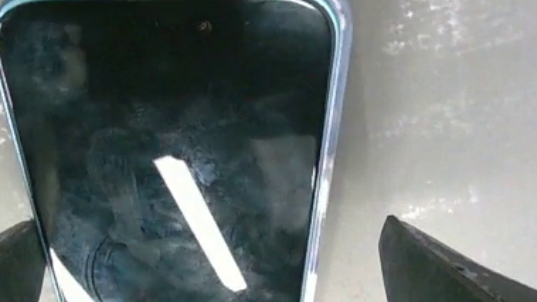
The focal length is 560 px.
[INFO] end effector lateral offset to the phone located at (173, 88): 0.8cm to the left
